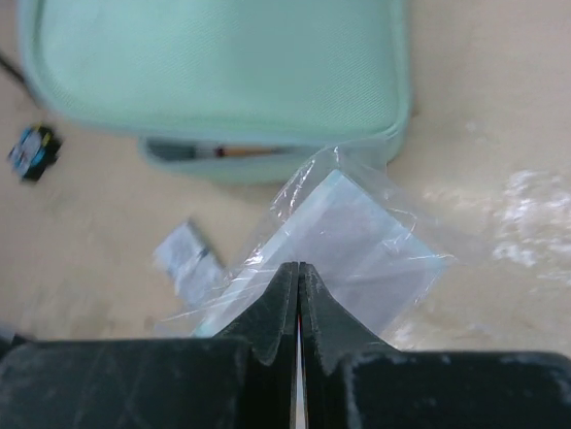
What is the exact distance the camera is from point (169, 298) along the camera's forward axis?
1.431 feet

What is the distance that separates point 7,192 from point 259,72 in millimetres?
489

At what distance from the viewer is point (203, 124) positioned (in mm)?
217

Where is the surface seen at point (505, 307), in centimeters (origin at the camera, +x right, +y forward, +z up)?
(17.3, 30.8, -7.3)

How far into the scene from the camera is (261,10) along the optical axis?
229 millimetres

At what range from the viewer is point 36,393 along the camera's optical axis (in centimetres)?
3.2

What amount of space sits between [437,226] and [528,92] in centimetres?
12.8

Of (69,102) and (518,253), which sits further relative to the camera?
(518,253)

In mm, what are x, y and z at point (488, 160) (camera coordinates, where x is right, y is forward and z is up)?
(165, 322, 44)

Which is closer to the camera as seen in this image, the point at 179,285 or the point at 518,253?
the point at 518,253

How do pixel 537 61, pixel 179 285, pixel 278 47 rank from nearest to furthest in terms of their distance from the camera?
pixel 278 47 < pixel 537 61 < pixel 179 285

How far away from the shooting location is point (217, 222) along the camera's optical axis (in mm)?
420

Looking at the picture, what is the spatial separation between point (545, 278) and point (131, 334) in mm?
409

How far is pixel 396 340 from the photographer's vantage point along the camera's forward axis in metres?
0.339

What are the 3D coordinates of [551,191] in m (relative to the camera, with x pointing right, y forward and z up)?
(0.206, 0.302, 0.018)

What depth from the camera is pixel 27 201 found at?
539 mm

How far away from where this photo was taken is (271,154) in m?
0.318

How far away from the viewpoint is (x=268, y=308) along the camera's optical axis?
9.7 cm

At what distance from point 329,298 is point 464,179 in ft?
0.876

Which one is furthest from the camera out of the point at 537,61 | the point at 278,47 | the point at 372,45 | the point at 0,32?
the point at 0,32

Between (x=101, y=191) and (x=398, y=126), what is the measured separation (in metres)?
0.370

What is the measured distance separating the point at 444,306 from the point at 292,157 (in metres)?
0.174
